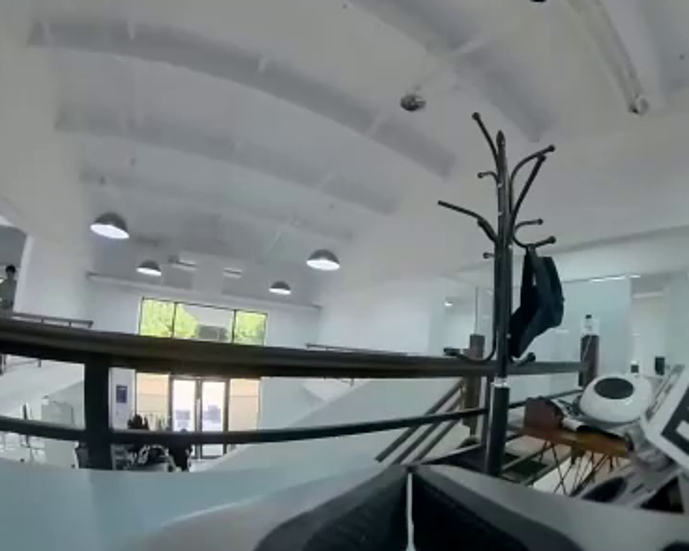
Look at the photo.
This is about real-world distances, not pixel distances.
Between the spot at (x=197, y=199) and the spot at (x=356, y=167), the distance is 2.87 m.
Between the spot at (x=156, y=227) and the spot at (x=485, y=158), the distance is 6.30 m.
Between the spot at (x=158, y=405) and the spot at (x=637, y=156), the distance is 9.40 m.
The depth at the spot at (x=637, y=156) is 1.70 m.
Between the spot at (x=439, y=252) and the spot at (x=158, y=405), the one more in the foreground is the spot at (x=439, y=252).
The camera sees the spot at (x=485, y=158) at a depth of 3.42 m.
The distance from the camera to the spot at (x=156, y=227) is 5.77 m.
